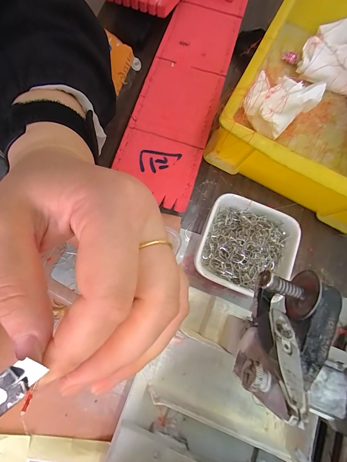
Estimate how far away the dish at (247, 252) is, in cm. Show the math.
Edge pixels: (202, 231), (293, 267)
True size ≈ 9.2 cm
Size in the image = √((293 - 202)² + (267 - 231)²) = 98 px
Focal length ≈ 260 px
Distance = focal length × true size / size in the image = 260 × 9.2 / 98 = 24.4 cm
